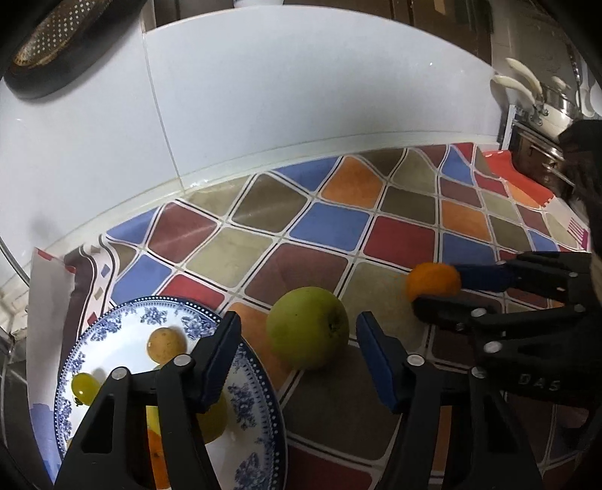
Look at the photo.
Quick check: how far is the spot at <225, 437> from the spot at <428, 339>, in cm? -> Roughly 14.8 cm.
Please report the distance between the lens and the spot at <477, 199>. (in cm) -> Depth: 26.3 cm.
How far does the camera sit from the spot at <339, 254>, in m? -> 0.207 m.
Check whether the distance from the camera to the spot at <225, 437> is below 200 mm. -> Yes
